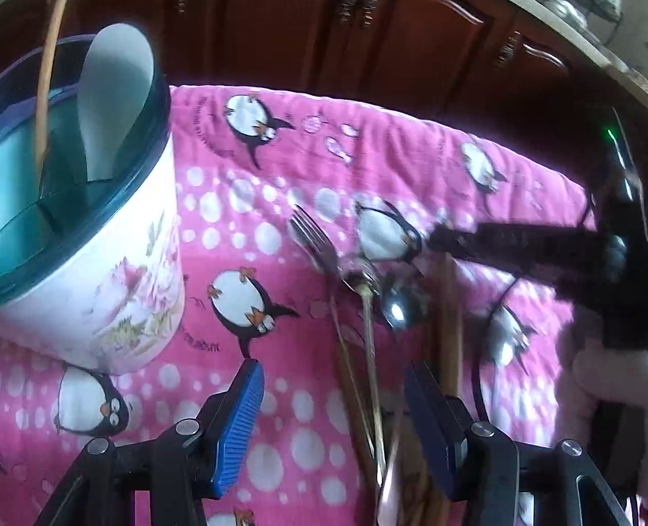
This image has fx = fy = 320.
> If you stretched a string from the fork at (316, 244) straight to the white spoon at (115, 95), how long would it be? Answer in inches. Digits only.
6.0
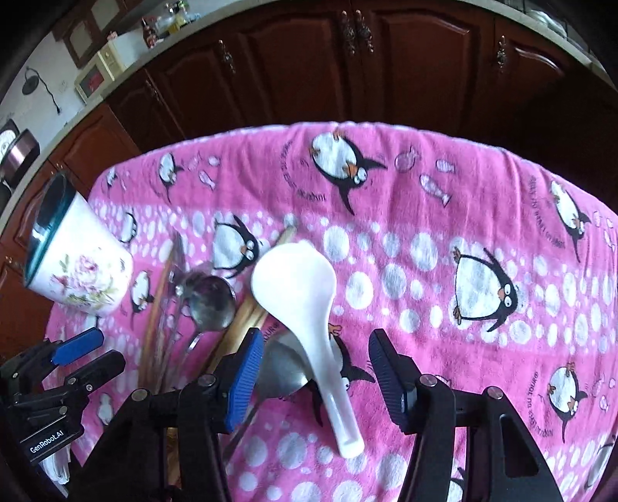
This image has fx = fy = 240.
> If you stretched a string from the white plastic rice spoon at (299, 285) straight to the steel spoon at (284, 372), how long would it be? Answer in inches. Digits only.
2.2
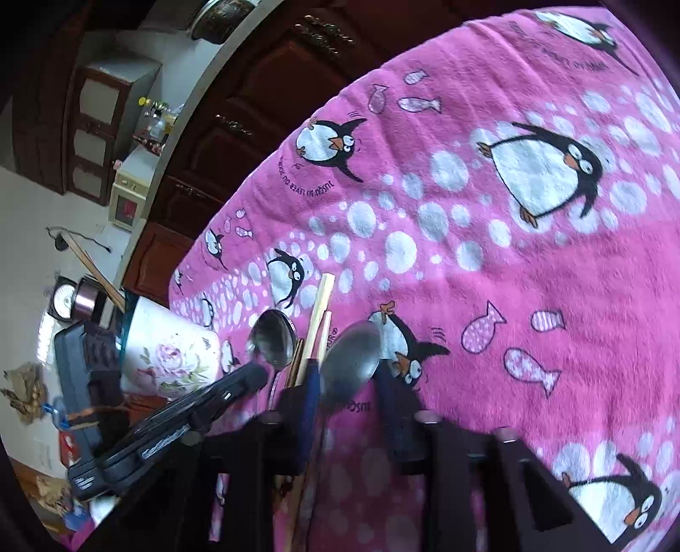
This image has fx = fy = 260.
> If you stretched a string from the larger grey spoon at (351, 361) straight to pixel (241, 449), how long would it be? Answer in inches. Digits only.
2.9
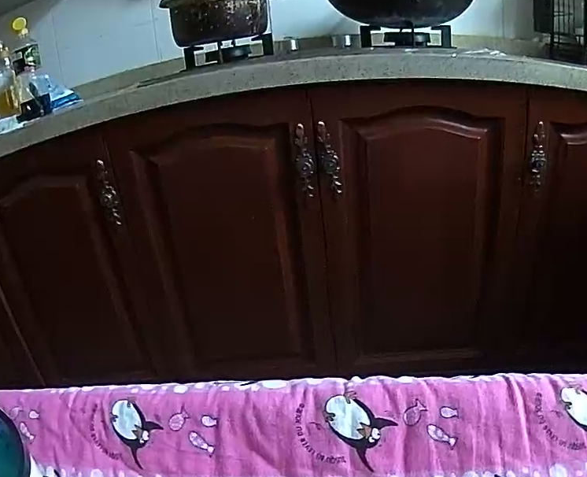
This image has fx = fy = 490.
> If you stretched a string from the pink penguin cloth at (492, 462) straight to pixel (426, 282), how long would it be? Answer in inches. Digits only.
27.5
